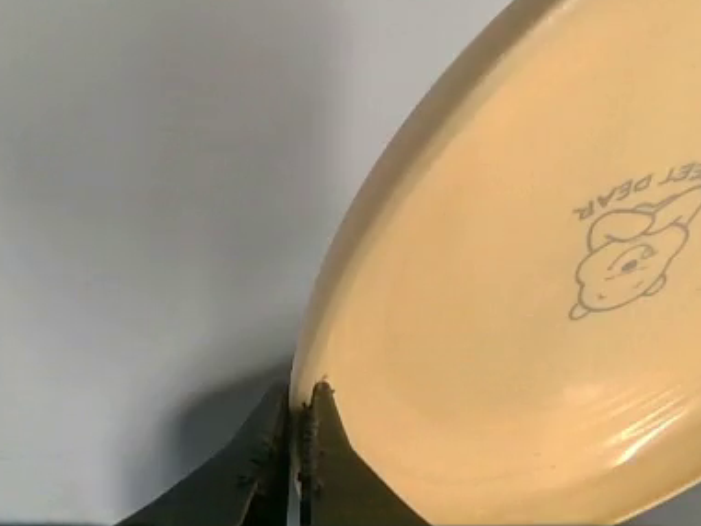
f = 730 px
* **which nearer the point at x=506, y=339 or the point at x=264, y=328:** the point at x=506, y=339
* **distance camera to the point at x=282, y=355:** 508 mm
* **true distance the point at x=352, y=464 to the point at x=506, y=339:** 83 mm
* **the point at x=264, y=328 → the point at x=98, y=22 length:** 222 mm
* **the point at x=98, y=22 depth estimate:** 345 mm
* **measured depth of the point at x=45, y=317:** 377 mm
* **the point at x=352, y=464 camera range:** 97 mm
